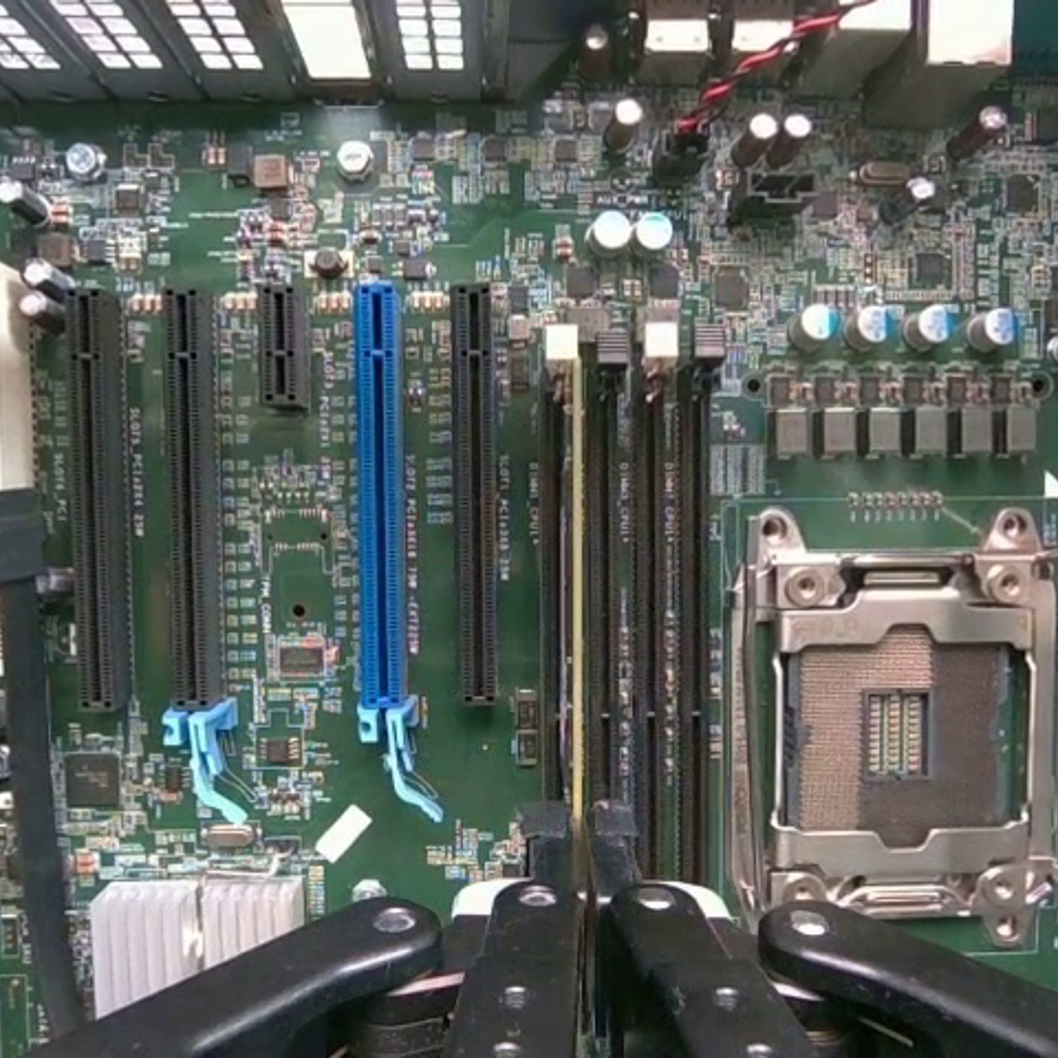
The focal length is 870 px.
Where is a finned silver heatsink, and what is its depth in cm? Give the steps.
Position in the image: (192, 926)
Endpoints: (92, 957), (269, 877)
Size in pixels = sqrt((269 - 92)**2 + (957 - 877)**2) = 194 px
Actual size ~ 4.0 cm
Distance from the camera = focal length * actual size / size in pixels = 870 * 4.0 / 194 = 17.9 cm
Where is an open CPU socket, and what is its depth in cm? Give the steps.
Position in the image: (898, 706)
Endpoints: (737, 727), (1054, 727)
Size in pixels = 1054 - 737 = 317 px
Actual size ~ 7.5 cm
Distance from the camera = focal length * actual size / size in pixels = 870 * 7.5 / 317 = 20.6 cm
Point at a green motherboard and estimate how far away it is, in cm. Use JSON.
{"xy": [300, 576], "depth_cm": 19.6}
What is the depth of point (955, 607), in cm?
19.6
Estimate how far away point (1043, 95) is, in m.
0.20
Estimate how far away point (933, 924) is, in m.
0.20
